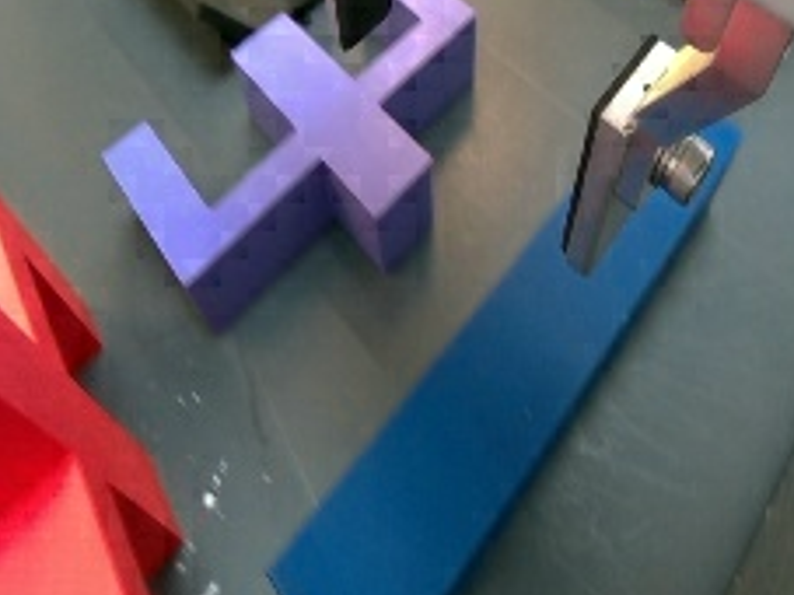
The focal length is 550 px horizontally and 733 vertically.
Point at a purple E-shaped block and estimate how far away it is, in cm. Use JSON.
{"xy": [348, 152], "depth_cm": 21.8}
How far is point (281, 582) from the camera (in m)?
0.144
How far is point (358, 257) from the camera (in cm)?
23.2
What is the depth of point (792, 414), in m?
0.197
